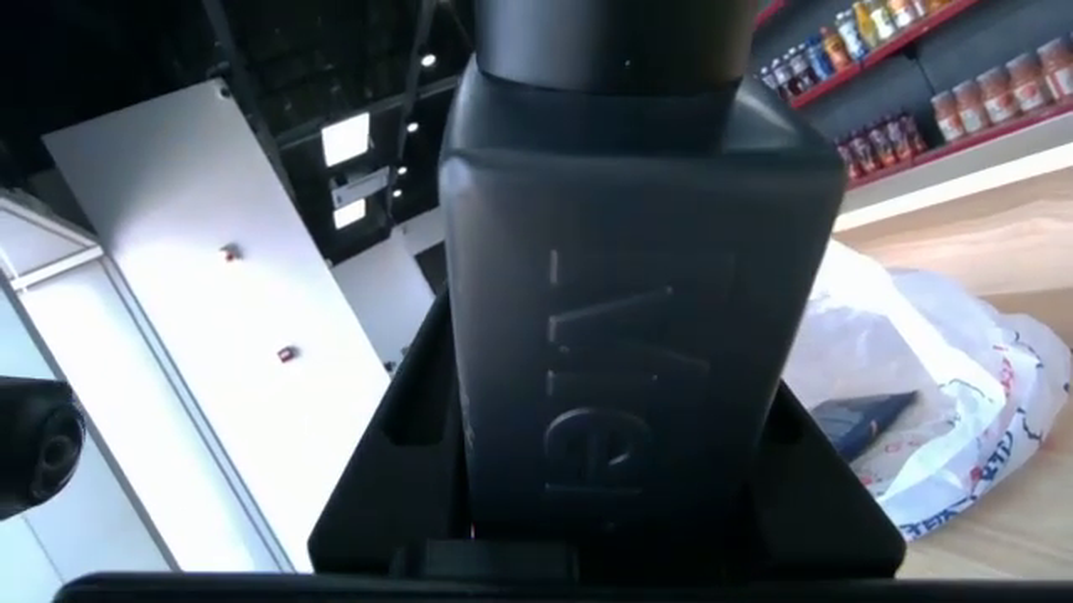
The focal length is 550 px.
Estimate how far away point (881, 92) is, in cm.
219.6
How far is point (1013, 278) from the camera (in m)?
0.62
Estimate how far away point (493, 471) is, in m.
0.07
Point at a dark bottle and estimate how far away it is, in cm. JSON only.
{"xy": [642, 183], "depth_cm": 5.1}
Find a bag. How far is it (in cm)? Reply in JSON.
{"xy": [966, 427], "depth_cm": 40.1}
